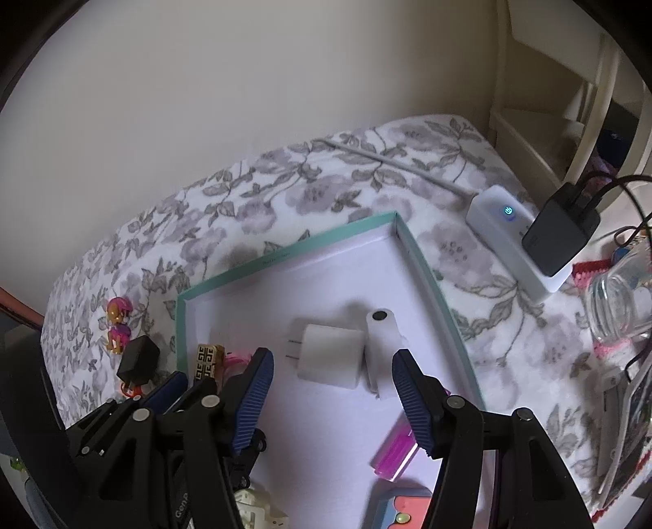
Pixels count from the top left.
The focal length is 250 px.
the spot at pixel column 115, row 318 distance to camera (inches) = 10
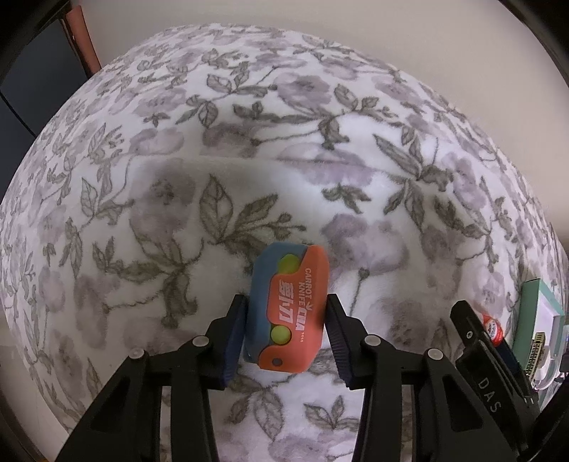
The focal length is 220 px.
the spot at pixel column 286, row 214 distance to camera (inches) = 6
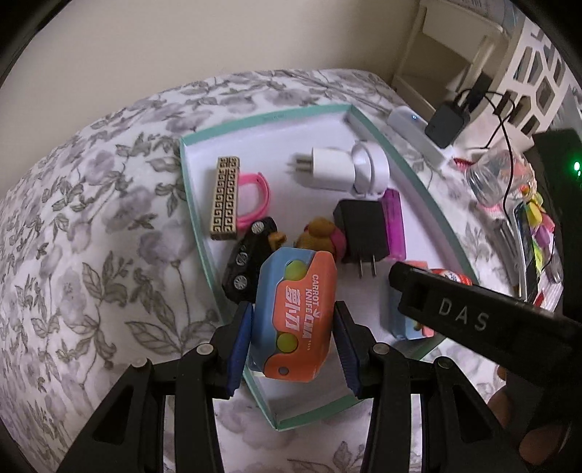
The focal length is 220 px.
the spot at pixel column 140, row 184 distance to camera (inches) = 9
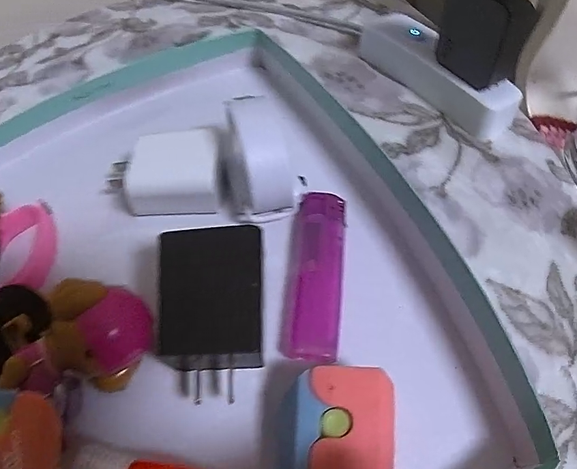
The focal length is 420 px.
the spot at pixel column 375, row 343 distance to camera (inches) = 7
